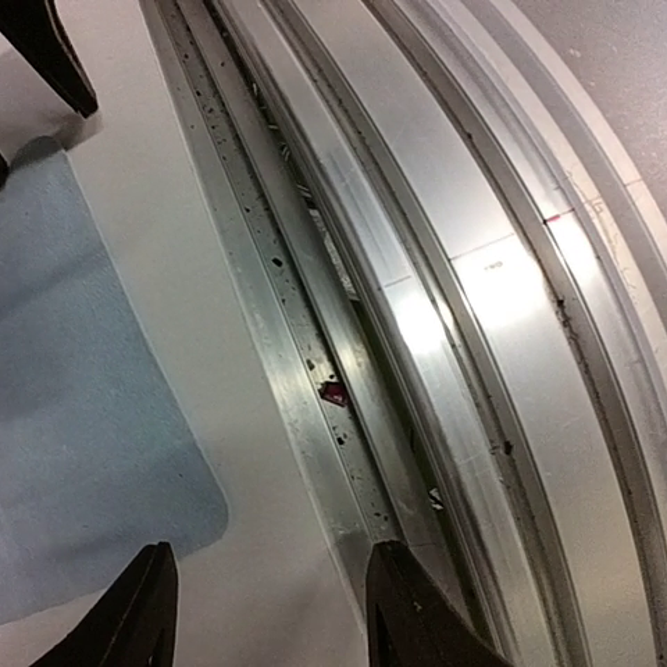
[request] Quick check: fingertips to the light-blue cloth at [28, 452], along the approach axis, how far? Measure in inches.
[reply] Estimated 1.3 inches.
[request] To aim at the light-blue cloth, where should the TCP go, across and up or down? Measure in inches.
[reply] Correction is 2.8 inches left and 0.1 inches up.
